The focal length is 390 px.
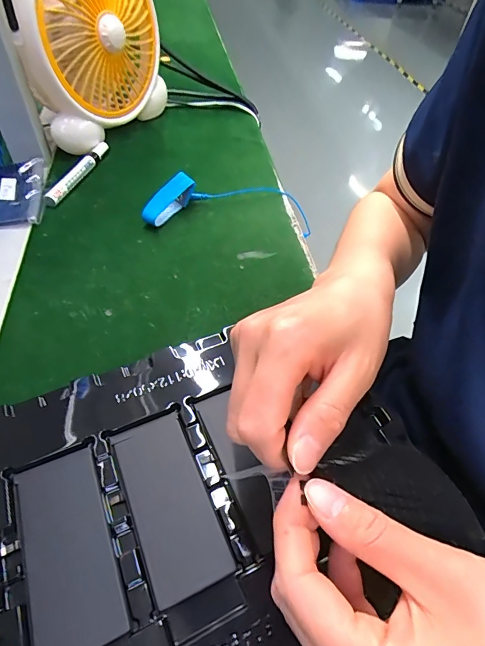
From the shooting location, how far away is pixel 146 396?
0.289 m

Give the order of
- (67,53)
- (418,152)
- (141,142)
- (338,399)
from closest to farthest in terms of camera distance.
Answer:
1. (338,399)
2. (418,152)
3. (67,53)
4. (141,142)

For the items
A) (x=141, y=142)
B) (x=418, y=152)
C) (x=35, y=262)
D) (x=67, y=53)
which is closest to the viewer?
(x=418, y=152)

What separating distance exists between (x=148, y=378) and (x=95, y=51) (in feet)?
1.477

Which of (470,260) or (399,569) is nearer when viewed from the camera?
(399,569)

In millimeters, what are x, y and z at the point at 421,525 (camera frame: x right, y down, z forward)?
(110, 124, 239)

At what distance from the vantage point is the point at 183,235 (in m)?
0.436

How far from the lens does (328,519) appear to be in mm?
158

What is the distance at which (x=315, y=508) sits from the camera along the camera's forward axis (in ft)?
0.527

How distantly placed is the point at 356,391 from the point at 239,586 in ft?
0.437

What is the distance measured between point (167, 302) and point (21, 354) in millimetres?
129

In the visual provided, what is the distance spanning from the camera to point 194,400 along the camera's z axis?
29.2cm

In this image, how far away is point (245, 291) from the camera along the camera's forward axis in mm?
382

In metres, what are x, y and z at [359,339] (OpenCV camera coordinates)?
(0.057, 0.008, 0.191)

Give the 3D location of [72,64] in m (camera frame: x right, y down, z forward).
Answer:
(-0.205, -0.313, 0.472)

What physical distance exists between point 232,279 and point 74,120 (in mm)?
313

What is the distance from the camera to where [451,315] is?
0.261 metres

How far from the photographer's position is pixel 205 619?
21.1 cm

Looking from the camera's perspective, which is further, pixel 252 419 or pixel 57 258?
pixel 57 258

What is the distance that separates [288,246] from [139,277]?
0.536 feet

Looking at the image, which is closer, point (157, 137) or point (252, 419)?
point (252, 419)

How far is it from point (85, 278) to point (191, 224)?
0.447ft

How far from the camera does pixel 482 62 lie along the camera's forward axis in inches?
8.67
